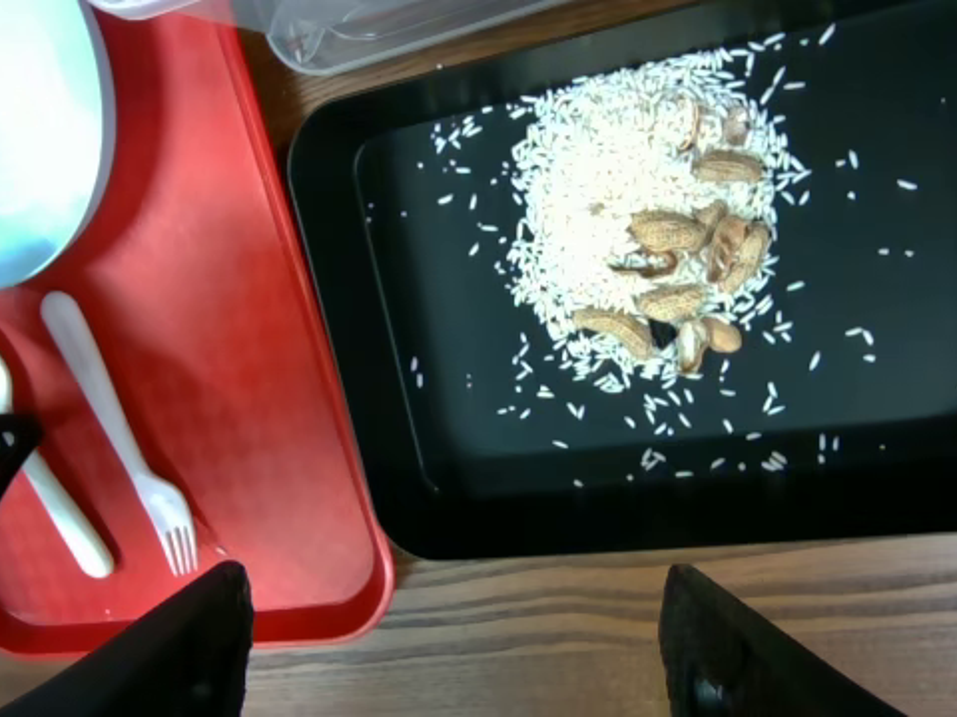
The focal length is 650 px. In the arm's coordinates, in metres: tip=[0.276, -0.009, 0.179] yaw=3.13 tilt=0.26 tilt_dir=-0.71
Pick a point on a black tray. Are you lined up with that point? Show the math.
Black tray: pixel (936, 76)
Where the gripper would land: (547, 328)
Gap right in the image ≈ 0.128 m
Gap up in the image ≈ 0.094 m
Image right, in the arm's axes = (cos(yaw), sin(yaw)) = (cos(3.13), sin(3.13)) = (-1.000, 0.012)
Image up, in the arm's axes = (-sin(yaw), cos(yaw)) = (-0.012, -1.000)
Move = gap right * image right + gap up * image up = 0.128 * (-1.000, 0.012) + 0.094 * (-0.012, -1.000) = (-0.129, -0.092) m
Goal = tip + move = (0.276, -0.009) + (-0.129, -0.092) = (0.147, -0.101) m
Distance to move = sqrt((-0.129)^2 + (-0.092)^2) = 0.158 m
Lined up (within 0.02 m)? 0.158 >= 0.02, so no
